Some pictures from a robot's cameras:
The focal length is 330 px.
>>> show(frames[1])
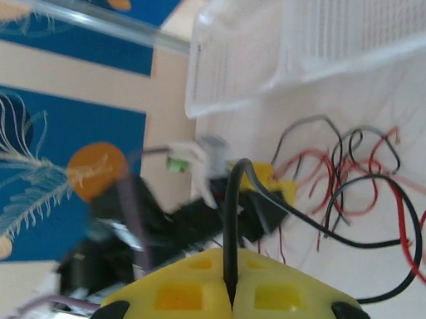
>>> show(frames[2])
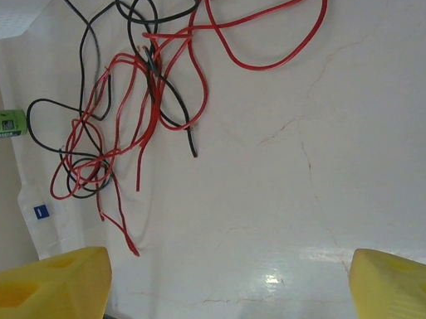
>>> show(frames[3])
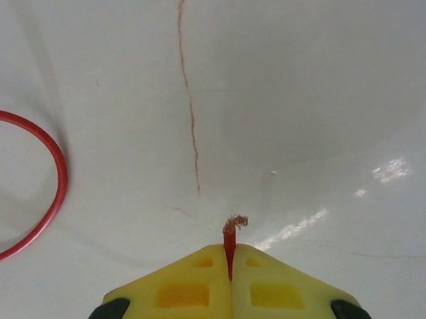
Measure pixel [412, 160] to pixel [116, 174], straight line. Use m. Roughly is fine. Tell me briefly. Just about 0.10 m.
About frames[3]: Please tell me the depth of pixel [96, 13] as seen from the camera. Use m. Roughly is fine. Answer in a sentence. Its depth is about 0.10 m.
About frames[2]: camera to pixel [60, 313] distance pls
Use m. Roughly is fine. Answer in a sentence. The depth is 0.07 m.
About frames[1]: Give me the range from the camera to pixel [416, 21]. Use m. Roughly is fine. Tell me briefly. Around 0.39 m.
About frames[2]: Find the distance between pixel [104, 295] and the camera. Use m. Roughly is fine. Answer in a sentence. I'd say 0.09 m.
